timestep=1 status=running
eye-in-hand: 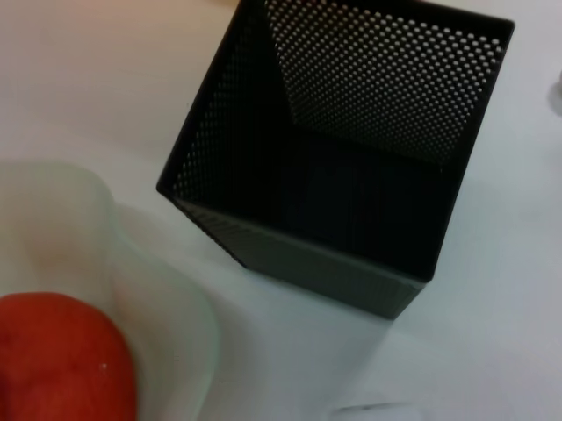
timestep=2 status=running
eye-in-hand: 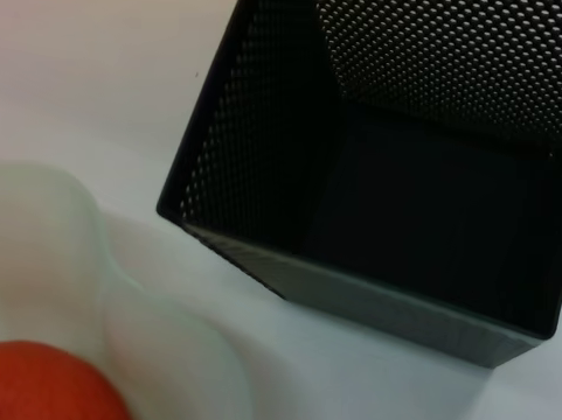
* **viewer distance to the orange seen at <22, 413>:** 19.1 centimeters
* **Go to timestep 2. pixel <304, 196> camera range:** 23.1 centimeters
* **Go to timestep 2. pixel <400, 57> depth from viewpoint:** 21.0 centimeters
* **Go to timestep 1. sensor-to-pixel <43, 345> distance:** 19.2 centimeters
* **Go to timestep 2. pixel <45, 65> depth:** 27.5 centimeters
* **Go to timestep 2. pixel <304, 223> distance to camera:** 23.5 centimeters
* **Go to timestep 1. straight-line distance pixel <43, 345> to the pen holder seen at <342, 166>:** 14.3 centimeters
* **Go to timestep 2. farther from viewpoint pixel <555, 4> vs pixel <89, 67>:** pixel <89, 67>
